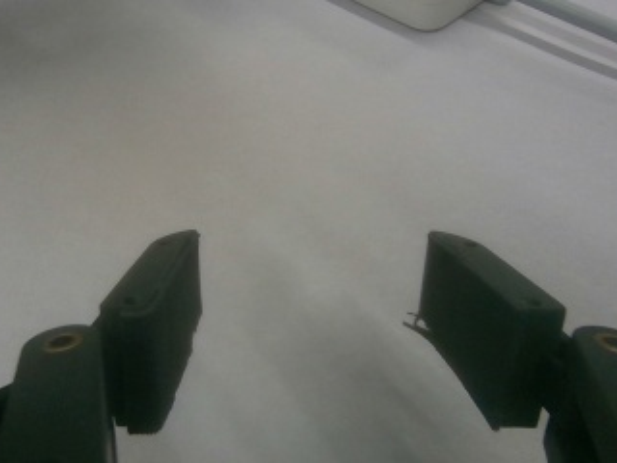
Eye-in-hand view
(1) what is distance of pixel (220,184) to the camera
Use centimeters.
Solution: 16.9
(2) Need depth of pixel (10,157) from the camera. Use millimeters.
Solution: 182
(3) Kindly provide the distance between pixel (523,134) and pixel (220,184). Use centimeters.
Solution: 12.6
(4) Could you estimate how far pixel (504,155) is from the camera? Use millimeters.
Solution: 173
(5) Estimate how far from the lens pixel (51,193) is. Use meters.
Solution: 0.170
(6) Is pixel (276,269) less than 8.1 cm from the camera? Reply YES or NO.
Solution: NO.
